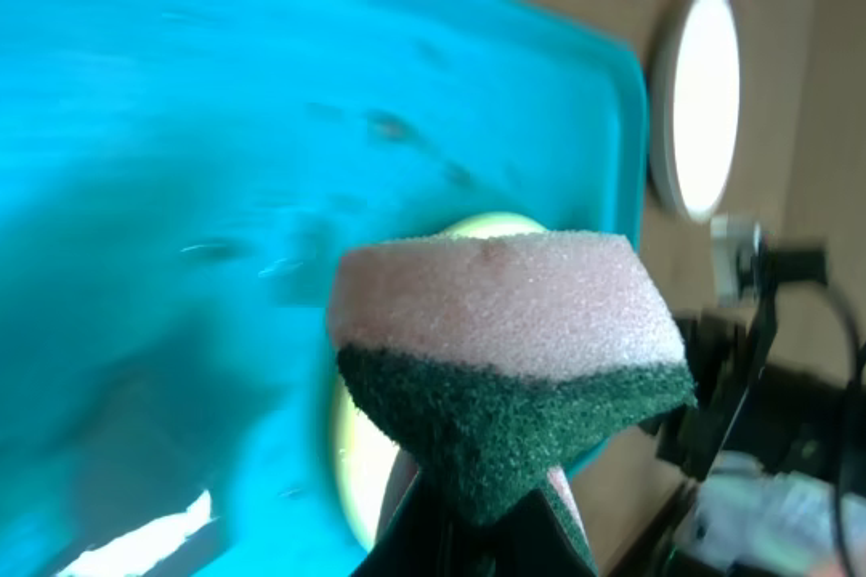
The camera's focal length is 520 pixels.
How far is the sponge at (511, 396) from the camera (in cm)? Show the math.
Real size ~ 3.8 cm
Opposite edges: (505, 238), (516, 500)
Size in pixels = sqrt((516 - 505)**2 + (500 - 238)**2) = 262 px
Distance = focal length * real size / size in pixels = 520 * 3.8 / 262 = 7.5 cm
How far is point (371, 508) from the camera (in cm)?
23.4
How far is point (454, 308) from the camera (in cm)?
7.7
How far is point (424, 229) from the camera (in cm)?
24.3
